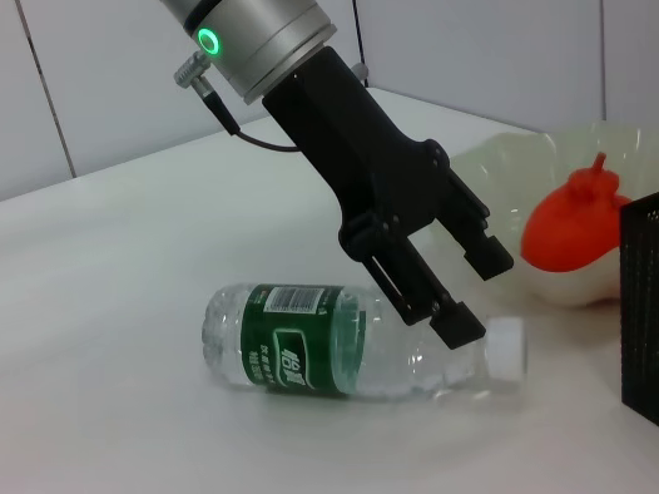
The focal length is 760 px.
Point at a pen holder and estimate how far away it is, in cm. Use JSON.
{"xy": [648, 306], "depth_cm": 35.1}
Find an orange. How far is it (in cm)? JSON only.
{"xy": [573, 231], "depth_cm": 46.6}
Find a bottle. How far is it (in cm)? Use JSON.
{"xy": [328, 344], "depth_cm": 41.2}
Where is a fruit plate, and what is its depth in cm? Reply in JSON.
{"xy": [516, 162], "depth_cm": 59.8}
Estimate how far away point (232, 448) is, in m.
0.42
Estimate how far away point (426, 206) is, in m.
0.35
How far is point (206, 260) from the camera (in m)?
0.64
